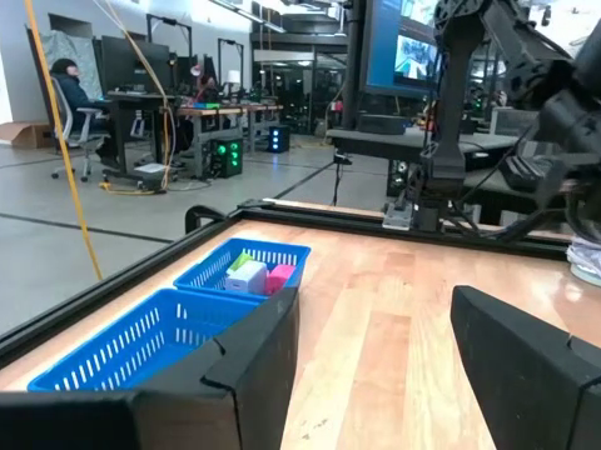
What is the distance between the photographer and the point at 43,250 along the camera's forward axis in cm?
238.0

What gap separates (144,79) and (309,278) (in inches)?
143.50

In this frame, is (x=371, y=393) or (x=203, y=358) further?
(x=371, y=393)

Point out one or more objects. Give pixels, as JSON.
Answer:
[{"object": "blue mesh two-part tray", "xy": [170, 331]}]

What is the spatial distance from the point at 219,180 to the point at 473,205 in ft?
10.616

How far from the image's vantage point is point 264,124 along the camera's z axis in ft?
16.660

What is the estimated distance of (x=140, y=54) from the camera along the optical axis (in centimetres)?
352.1

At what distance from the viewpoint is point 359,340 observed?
1.466 ft

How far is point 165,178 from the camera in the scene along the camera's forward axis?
366.5 centimetres

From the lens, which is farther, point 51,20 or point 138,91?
point 51,20

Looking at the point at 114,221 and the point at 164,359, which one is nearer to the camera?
the point at 164,359

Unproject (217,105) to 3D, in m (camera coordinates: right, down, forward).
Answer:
(-0.761, -1.107, 3.843)

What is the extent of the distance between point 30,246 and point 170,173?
1.706 m

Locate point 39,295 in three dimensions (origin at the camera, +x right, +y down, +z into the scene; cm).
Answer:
(-115.8, 31.6, 189.9)

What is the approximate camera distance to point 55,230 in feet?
8.789

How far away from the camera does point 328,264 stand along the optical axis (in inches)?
25.20

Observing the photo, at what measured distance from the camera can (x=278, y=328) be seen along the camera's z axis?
3.21 inches

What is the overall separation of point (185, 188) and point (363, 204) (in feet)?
5.348
